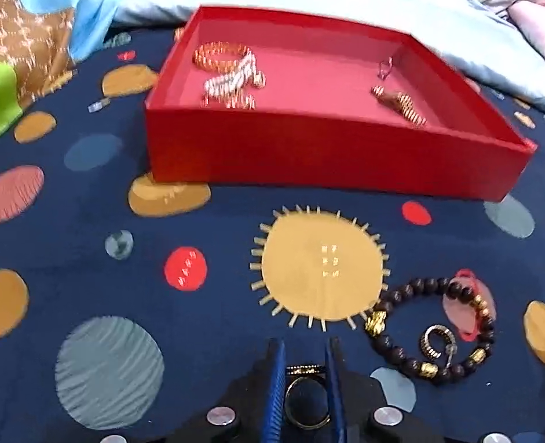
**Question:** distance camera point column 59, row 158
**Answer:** Roughly 20.4 cm from the viewpoint.

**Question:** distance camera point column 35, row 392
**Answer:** Roughly 10.8 cm from the viewpoint.

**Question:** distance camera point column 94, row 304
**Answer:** Roughly 14.0 cm from the viewpoint.

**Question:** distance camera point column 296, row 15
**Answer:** Roughly 33.7 cm from the viewpoint.

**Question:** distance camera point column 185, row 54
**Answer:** Roughly 26.6 cm from the viewpoint.

